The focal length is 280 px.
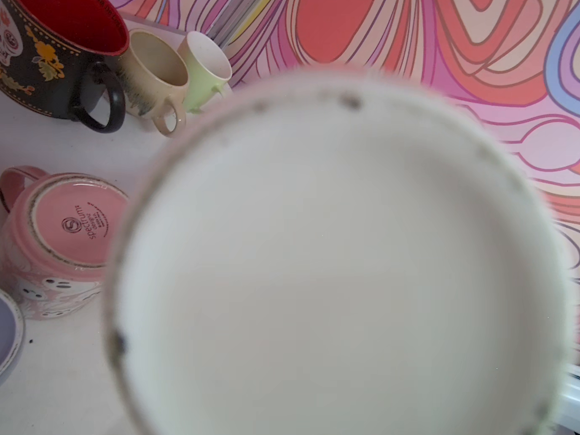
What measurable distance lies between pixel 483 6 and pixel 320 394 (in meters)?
0.633

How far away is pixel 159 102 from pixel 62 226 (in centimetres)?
24.9

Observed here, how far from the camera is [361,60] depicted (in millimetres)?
590

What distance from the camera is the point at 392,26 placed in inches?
21.41

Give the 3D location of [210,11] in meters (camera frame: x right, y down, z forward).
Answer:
(-0.177, -0.437, 0.671)

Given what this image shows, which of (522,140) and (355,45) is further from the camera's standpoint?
(355,45)

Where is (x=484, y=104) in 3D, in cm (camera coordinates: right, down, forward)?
(35.9, -19.5, 49.9)

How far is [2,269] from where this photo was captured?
8.88 inches

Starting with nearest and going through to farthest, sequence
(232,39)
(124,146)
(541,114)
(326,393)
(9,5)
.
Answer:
(326,393) → (9,5) → (124,146) → (541,114) → (232,39)

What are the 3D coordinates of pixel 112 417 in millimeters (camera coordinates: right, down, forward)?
(-171, 182, 286)

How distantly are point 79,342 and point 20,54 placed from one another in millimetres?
274

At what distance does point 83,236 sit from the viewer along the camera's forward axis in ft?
0.754

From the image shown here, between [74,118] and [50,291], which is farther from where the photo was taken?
[74,118]

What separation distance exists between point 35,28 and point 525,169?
70.7 cm

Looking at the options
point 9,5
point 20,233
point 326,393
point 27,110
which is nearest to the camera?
point 326,393

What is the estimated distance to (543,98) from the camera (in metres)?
0.454

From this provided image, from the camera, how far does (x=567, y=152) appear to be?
456mm

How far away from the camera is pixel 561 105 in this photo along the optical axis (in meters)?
0.444

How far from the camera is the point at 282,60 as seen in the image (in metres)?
0.678

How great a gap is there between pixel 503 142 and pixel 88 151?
0.663 metres

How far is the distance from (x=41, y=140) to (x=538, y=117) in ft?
2.393

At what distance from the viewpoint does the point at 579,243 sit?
1.577 feet

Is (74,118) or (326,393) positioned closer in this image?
(326,393)
